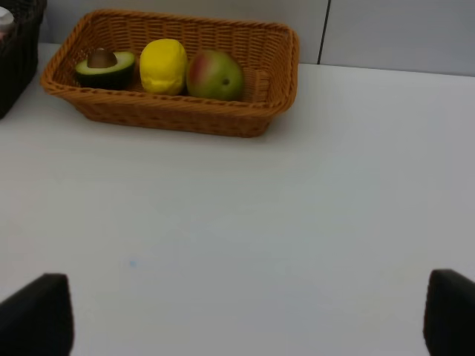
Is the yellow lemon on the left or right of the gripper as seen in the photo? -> Left
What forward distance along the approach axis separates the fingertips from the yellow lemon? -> 430 mm
